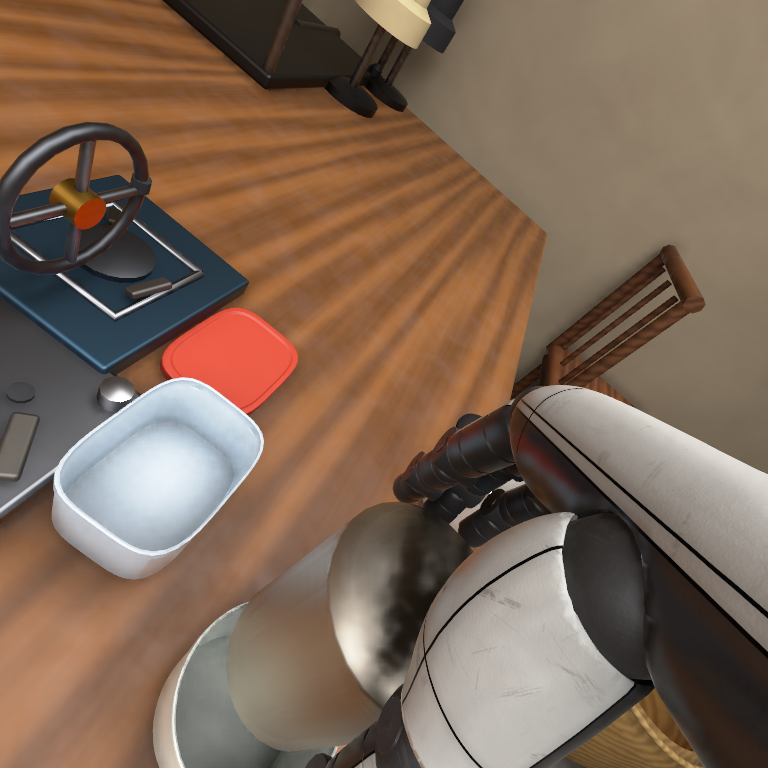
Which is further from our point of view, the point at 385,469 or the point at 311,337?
the point at 311,337

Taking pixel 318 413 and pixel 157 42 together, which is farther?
pixel 157 42

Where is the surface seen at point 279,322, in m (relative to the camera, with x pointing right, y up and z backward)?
(-0.121, 0.071, -0.528)

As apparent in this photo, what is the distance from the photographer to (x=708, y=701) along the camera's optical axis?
0.067 m

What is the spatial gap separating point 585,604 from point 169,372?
1.274ft

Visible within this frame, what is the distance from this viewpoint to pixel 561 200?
59.09 inches

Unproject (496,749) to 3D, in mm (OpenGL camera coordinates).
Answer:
(23, -76, -94)

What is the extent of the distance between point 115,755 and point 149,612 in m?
0.072

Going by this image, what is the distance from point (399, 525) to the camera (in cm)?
20.3

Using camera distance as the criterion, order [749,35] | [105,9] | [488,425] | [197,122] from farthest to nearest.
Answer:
[749,35], [105,9], [197,122], [488,425]

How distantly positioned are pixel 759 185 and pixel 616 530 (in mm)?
1703

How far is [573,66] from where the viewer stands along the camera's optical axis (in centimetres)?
131.1

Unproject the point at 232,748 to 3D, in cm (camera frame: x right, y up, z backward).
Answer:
(-9.3, -22.3, -27.8)

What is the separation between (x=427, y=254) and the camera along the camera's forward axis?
2.845 ft

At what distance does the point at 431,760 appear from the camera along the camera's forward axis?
102mm

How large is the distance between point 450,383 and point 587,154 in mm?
1168

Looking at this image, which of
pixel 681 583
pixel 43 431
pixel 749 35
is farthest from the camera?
pixel 749 35

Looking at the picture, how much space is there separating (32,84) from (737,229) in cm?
171.1

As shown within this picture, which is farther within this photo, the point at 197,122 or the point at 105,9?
the point at 105,9

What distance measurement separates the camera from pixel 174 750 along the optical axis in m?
0.216

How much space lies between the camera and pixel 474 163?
153.1 cm

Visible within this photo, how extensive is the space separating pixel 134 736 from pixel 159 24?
3.388ft

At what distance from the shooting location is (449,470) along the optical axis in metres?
0.221
